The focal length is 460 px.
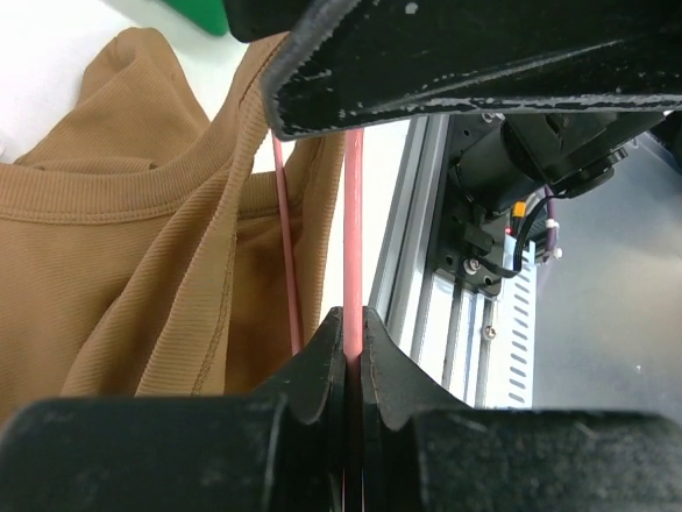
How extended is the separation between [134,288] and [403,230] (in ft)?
0.710

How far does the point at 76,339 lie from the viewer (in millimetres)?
178

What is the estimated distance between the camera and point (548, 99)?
0.075 m

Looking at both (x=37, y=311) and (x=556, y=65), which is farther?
(x=37, y=311)

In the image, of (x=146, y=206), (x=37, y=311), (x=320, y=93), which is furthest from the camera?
(x=146, y=206)

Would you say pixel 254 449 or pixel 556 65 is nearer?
pixel 254 449

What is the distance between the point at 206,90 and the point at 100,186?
13.1 cm

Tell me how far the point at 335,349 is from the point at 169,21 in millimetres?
295

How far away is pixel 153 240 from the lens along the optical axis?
7.98 inches

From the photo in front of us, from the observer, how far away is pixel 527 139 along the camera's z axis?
30.1cm

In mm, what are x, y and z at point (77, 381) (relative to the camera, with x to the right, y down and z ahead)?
(-101, 48, 174)

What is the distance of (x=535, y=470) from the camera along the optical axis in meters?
0.030

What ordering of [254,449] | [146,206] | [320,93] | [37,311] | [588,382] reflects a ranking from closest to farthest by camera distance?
[254,449], [320,93], [37,311], [146,206], [588,382]

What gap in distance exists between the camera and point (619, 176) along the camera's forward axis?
560 mm

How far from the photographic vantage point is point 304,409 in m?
0.072

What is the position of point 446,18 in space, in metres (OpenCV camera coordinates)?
(0.015, -0.033, 0.062)

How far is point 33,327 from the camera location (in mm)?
176

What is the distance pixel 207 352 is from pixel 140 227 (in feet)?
0.229

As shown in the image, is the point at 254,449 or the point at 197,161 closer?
the point at 254,449

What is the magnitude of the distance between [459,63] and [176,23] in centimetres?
30.3

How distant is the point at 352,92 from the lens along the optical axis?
0.069 meters

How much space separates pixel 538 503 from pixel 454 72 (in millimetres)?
61

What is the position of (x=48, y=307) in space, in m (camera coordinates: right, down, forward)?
(-0.113, 0.020, 0.176)
